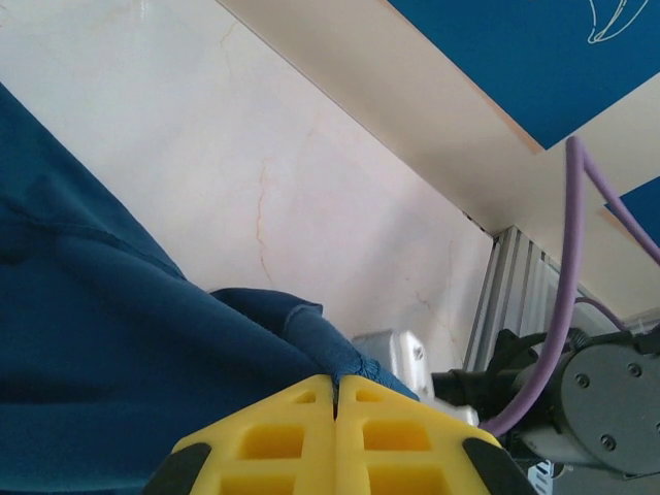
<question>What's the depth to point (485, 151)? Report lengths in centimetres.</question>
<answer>Roughly 61.8 cm from the viewpoint.</answer>
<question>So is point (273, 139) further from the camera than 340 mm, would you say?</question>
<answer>Yes</answer>
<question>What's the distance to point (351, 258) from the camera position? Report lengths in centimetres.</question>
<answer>Close to 47.4 cm.</answer>
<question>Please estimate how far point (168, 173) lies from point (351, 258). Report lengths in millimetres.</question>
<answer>Close to 216 mm.</answer>
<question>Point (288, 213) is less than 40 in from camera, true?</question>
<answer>Yes</answer>
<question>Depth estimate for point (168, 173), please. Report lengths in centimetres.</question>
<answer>Somewhere near 40.4 cm.</answer>
